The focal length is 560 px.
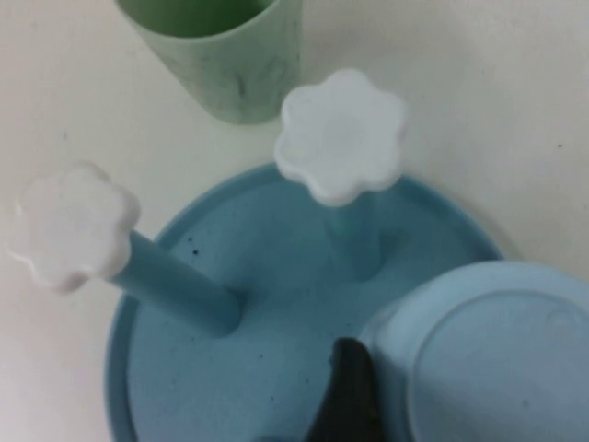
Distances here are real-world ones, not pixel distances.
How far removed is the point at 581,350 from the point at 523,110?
0.663 ft

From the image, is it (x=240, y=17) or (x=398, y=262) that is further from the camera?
(x=240, y=17)

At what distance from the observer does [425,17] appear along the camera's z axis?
1.028 ft

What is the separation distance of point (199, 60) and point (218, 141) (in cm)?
7.2

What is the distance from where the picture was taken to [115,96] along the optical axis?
321 millimetres

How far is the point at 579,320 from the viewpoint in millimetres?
118

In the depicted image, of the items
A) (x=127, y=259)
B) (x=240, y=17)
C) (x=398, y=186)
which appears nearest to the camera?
(x=127, y=259)

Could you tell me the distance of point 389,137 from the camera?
13.0cm

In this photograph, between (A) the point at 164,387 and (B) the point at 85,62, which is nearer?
(A) the point at 164,387

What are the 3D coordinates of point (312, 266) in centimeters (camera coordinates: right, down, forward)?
(1.0, 1.7, 27.5)

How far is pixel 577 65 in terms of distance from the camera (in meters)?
0.295

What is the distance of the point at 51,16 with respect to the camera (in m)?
0.345

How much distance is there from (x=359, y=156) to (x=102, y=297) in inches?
7.78

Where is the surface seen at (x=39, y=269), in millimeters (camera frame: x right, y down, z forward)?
(-59, 8, 131)

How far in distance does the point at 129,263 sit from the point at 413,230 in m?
0.158

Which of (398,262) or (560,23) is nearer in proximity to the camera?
(398,262)

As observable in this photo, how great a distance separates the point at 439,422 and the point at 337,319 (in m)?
0.150

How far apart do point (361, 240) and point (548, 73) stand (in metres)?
0.160

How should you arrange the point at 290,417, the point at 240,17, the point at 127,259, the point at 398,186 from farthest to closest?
the point at 240,17 > the point at 398,186 > the point at 290,417 > the point at 127,259

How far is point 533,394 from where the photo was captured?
116mm

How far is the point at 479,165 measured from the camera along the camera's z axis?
0.285 metres

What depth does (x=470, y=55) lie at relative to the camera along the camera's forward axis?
30.3cm

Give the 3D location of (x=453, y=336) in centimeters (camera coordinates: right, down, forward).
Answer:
(3.4, 2.2, 12.0)
